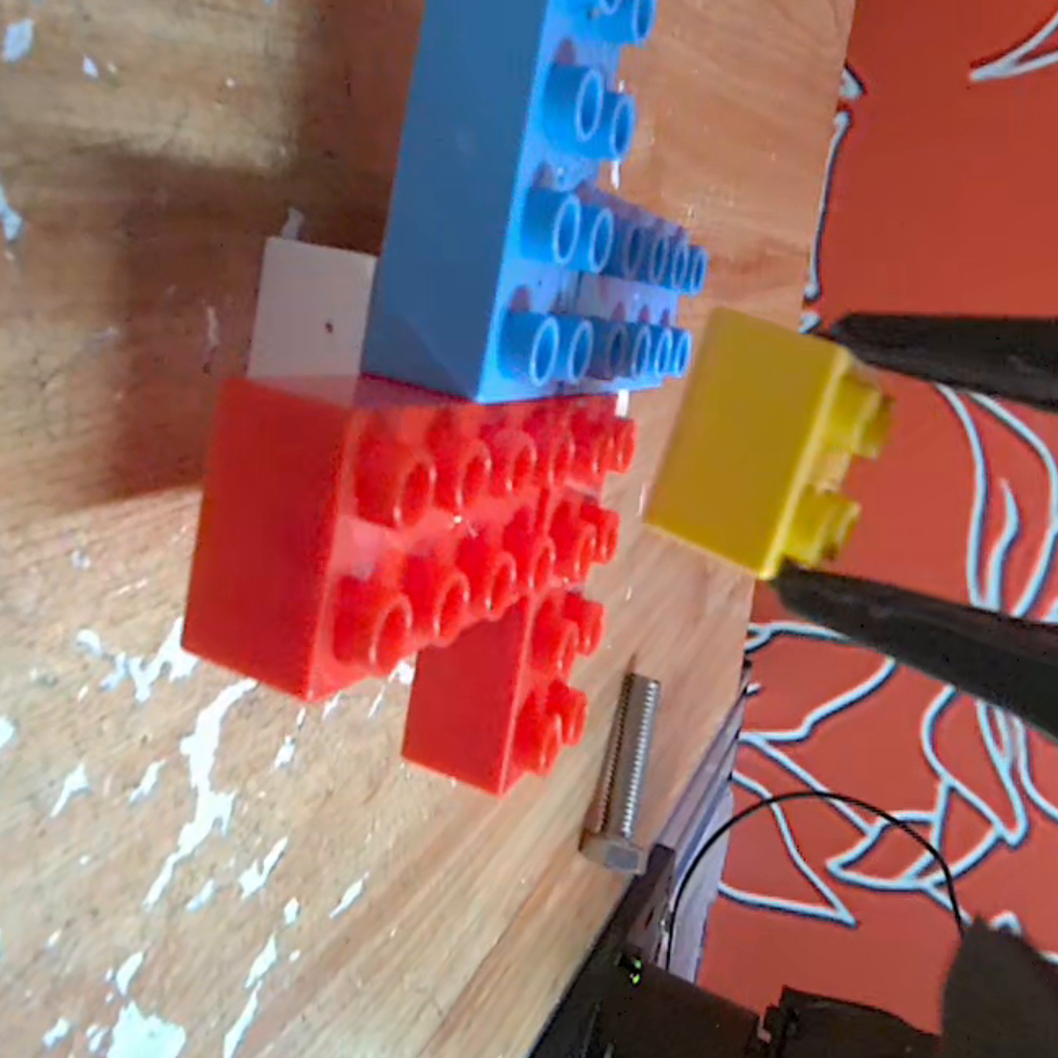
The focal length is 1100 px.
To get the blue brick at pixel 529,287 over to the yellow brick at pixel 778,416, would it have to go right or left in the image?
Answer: right
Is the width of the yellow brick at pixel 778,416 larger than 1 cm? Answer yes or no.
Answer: yes
